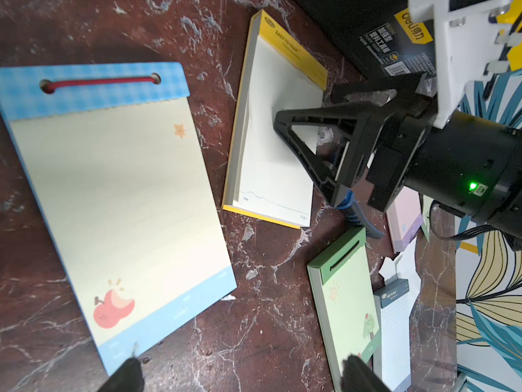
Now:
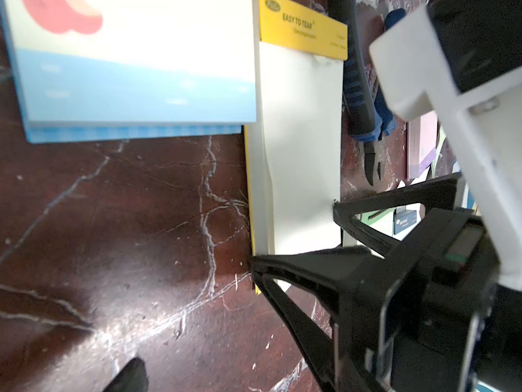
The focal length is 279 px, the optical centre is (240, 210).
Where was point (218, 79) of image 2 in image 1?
[207, 287]
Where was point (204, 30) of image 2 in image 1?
[194, 265]
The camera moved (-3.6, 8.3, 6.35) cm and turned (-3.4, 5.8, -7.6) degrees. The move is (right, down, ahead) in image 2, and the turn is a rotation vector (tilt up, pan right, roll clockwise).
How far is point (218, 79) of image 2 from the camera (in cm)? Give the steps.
Match in image 1: (207, 287)
Lens distortion: small, but non-square pixels can throw off triangulation
Estimated depth: about 11.7 cm
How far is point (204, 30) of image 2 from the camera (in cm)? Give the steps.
Match in image 1: (194, 265)
Lens distortion: small, but non-square pixels can throw off triangulation
Estimated depth: about 10.9 cm
